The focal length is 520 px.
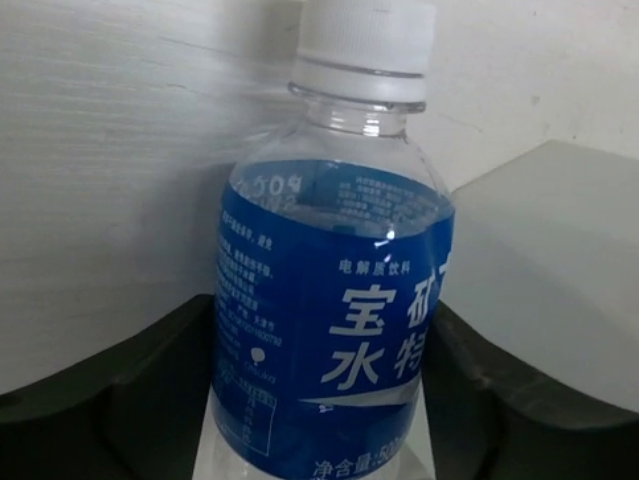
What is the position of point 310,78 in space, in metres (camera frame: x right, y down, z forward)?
(-0.002, -0.034, 0.110)

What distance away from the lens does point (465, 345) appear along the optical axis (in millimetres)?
103

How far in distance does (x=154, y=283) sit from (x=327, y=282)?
0.070 metres

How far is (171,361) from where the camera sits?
10.8 cm

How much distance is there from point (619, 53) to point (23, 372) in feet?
0.840

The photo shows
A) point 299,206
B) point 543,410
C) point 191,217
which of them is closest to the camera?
point 543,410

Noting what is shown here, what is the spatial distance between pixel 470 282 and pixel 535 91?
0.083 m

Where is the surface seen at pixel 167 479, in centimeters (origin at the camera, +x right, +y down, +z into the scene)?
(-3.1, 4.9, 10.6)

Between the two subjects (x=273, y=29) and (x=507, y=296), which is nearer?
(x=273, y=29)

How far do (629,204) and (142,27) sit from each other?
0.166m

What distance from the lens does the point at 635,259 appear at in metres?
0.156

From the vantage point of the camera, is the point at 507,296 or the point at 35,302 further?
the point at 507,296

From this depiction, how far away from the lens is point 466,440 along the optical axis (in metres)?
0.091

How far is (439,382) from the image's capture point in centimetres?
11.6

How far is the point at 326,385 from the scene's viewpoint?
4.39 inches

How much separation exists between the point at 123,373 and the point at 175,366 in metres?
0.021

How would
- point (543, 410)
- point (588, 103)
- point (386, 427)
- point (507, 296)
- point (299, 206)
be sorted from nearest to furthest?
point (543, 410)
point (299, 206)
point (386, 427)
point (507, 296)
point (588, 103)

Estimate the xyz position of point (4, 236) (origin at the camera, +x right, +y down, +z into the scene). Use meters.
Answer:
(-0.074, -0.001, 0.124)

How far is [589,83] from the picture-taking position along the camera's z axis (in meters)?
0.221

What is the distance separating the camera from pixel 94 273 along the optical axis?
0.140 m

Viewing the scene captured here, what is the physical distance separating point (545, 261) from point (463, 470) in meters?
0.093

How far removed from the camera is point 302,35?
0.367ft
